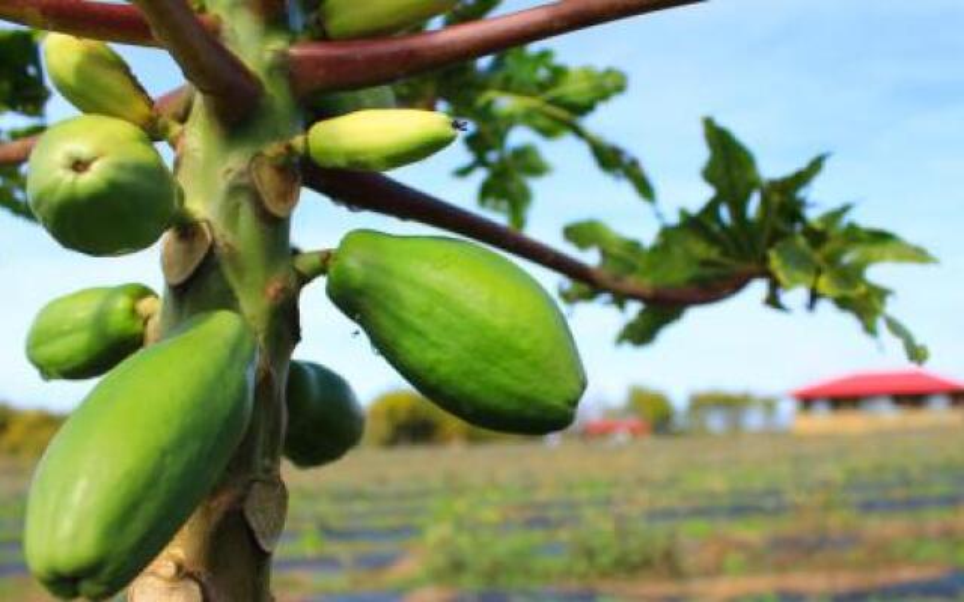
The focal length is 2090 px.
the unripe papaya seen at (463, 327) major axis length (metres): 0.2
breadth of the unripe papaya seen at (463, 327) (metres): 0.1
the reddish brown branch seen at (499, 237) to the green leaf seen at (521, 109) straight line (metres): 0.8
